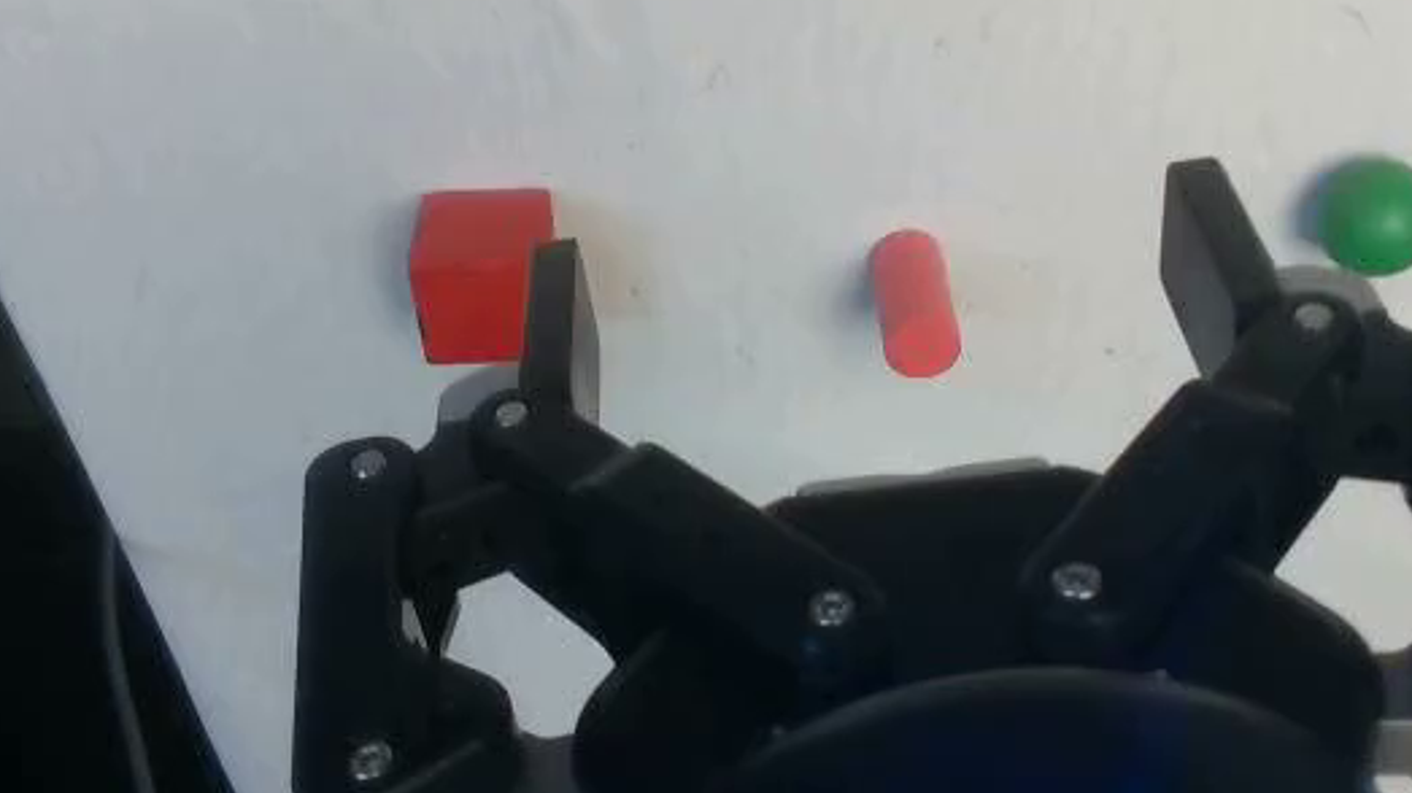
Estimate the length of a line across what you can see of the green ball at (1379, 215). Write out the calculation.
Physical size ≈ 4.4 cm
Endpoints: (1371, 157), (1388, 272)
Apparent size = √((1388 - 1371)² + (272 - 157)²) = 116 px
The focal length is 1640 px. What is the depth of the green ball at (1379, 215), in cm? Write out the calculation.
Distance from the camera = focal length · physical size / apparent size = 1640 · 4.4 / 116 = 62.2 cm
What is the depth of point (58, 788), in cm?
157.5
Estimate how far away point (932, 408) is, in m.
0.71
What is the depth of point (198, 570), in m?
0.78
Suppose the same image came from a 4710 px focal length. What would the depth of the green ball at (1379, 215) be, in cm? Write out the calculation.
Distance from the camera = focal length · physical size / apparent size = 4710 · 4.4 / 116 = 178.7 cm
